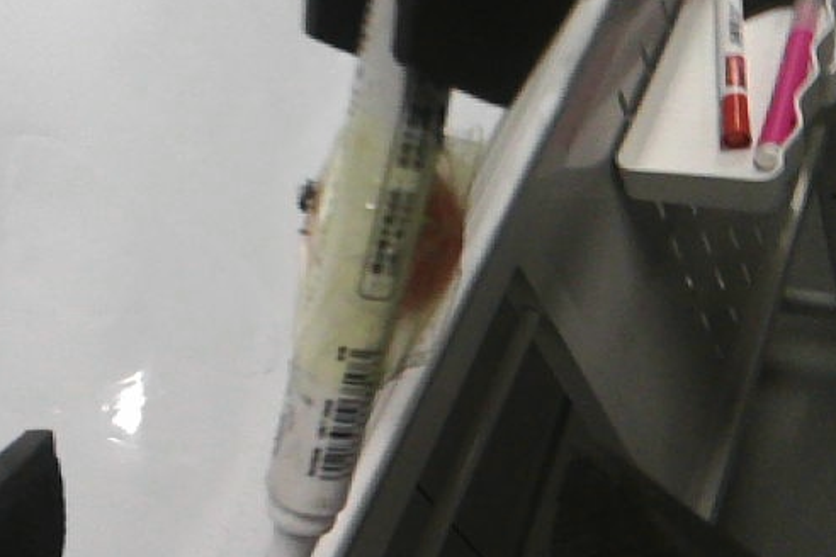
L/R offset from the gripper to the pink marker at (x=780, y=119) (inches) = right 10.3
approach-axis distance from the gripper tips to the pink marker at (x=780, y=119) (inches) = 14.1
